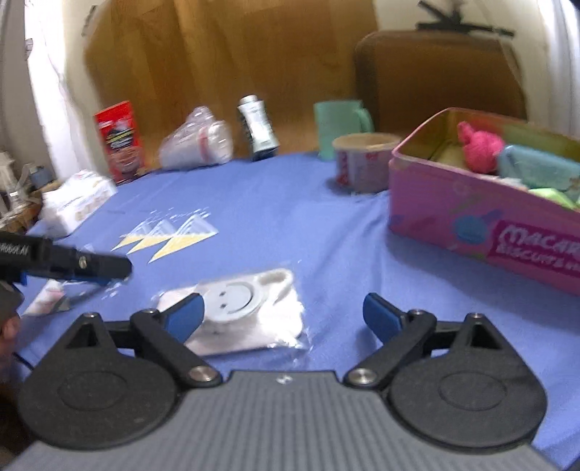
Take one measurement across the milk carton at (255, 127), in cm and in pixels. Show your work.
Physical size ~ 5.1 cm
Endpoints: (244, 130), (270, 123)
Size in pixels = sqrt((270 - 244)**2 + (130 - 123)**2) = 27 px
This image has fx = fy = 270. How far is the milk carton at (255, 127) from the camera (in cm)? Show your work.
Depth = focal length * physical size / size in pixels = 270 * 5.1 / 27 = 51.0 cm
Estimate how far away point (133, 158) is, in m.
0.55
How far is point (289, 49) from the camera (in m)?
0.45
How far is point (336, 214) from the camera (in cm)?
26.6
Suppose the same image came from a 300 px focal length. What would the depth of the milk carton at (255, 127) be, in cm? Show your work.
Depth = focal length * physical size / size in pixels = 300 * 5.1 / 27 = 56.7 cm
